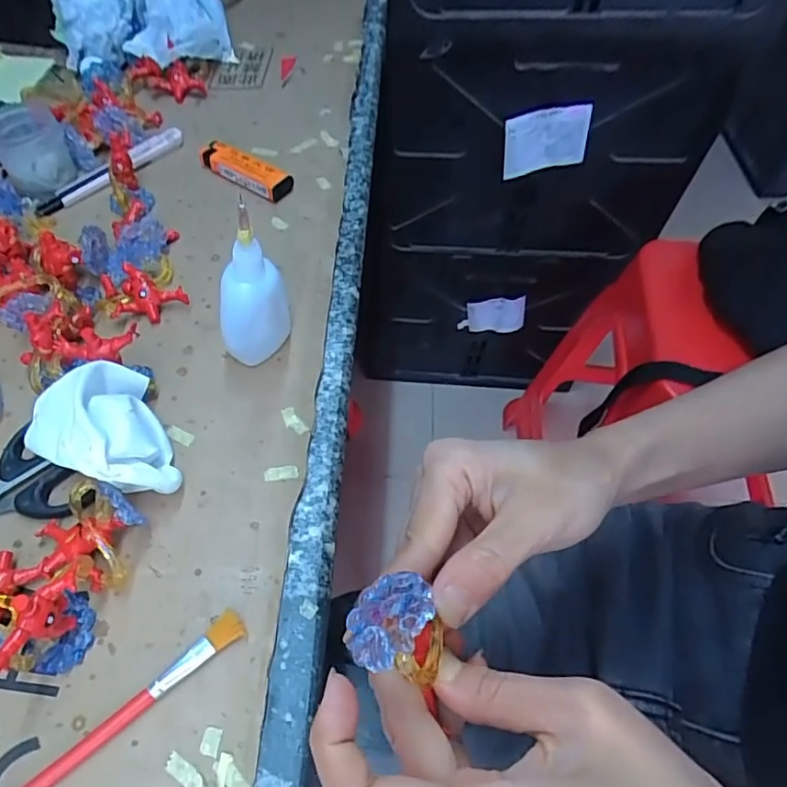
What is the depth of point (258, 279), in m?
0.299
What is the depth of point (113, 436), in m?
0.279
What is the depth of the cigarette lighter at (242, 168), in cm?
42.6
